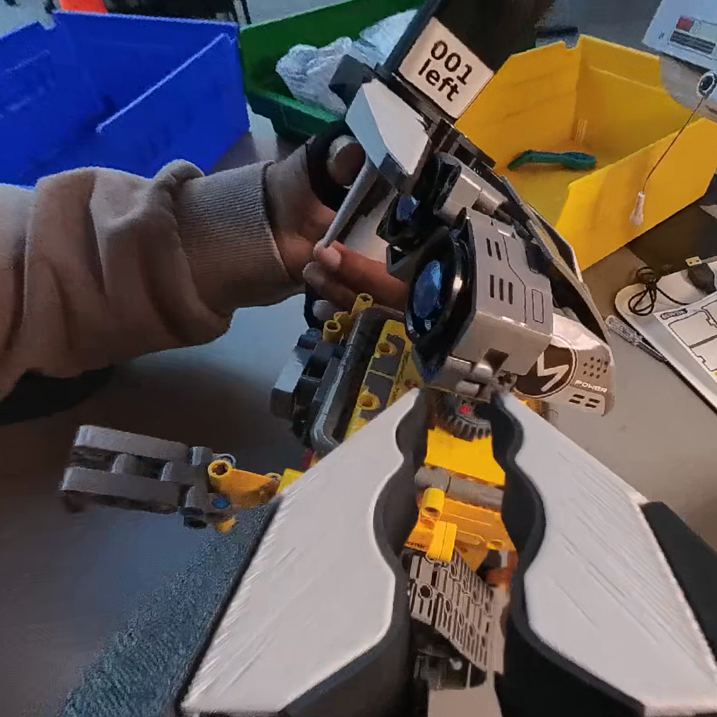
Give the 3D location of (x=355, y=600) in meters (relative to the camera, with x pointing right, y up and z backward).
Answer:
(0.000, -0.035, -0.073)

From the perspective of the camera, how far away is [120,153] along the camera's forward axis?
52.4 cm

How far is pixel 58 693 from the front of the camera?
0.876 feet

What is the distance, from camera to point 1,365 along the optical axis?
0.370m

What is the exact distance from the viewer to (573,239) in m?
0.420

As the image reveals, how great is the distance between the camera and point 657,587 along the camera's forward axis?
6.6cm

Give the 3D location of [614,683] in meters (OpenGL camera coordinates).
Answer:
(0.031, -0.040, -0.054)

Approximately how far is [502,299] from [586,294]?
0.167 ft

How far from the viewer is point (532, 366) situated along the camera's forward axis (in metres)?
0.152

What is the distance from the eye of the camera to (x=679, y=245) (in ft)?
1.585

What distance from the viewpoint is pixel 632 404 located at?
348mm

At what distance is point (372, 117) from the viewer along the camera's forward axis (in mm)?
194

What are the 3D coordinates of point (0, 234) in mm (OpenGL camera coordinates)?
(-185, 60, -354)
